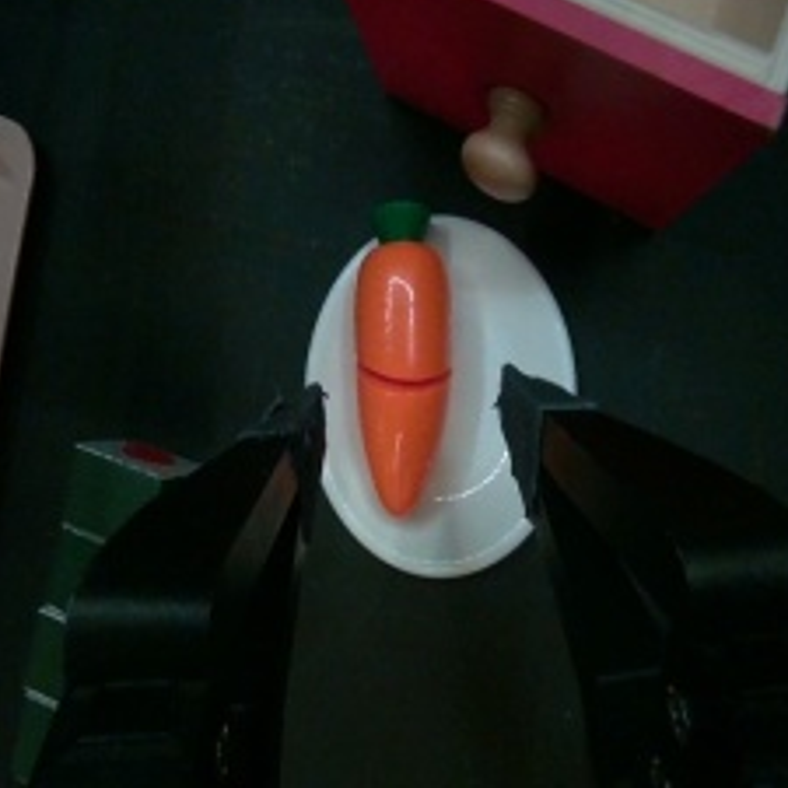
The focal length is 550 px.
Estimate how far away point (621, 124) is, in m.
0.141
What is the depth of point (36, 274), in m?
0.240
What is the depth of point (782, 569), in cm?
7.1
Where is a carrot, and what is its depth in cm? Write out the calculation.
Position in the image: (401, 299)
Endpoints: (358, 358), (446, 358)
Size in the image = 446 - 358 = 88 px
True size: about 2.8 cm
Distance = focal length * true size / size in the image = 550 * 2.8 / 88 = 17.5 cm
